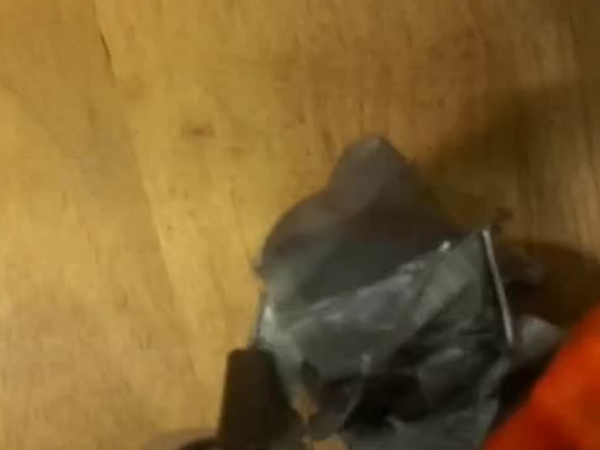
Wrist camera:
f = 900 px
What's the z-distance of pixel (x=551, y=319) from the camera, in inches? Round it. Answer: About 7 in.
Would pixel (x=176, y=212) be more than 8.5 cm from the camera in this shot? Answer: Yes.
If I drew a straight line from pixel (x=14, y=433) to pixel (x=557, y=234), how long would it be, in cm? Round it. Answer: About 12 cm.
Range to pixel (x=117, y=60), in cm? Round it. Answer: About 18 cm.
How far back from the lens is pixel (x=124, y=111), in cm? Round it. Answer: About 18 cm.
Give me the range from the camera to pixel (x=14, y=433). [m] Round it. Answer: About 0.19 m.
